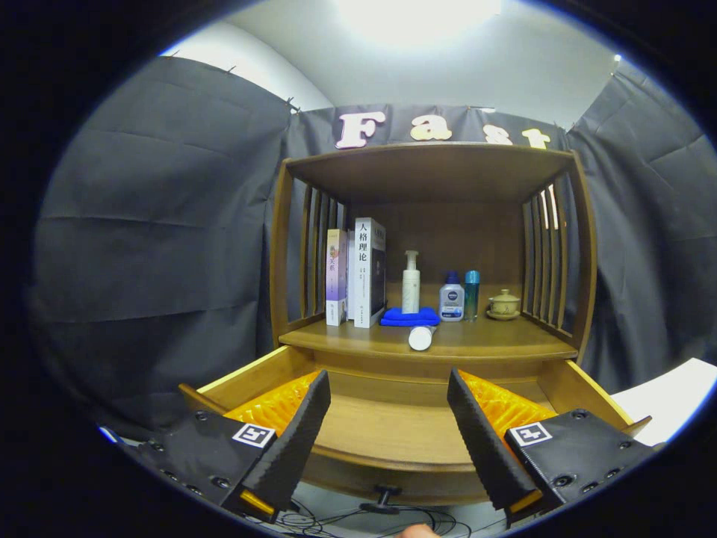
Depth to the white pump bottle @ column 411, row 282, please.
Approx. 60.1 cm
Length of the straight line joining the spot at pixel column 266, row 302 and the spot at pixel column 559, row 166?
Approx. 107.8 cm
Not the pixel distance, the real one: how far is the countertop @ column 491, row 338 from the white pump bottle @ column 411, row 282?
Approx. 25.9 cm
Kindly provide the distance between the folded blue cloth @ column 409, row 317 and the small lidded cup @ column 504, row 302.
Approx. 24.7 cm
What's the depth to the slim teal bottle @ column 471, row 294?
Approx. 55.9 cm
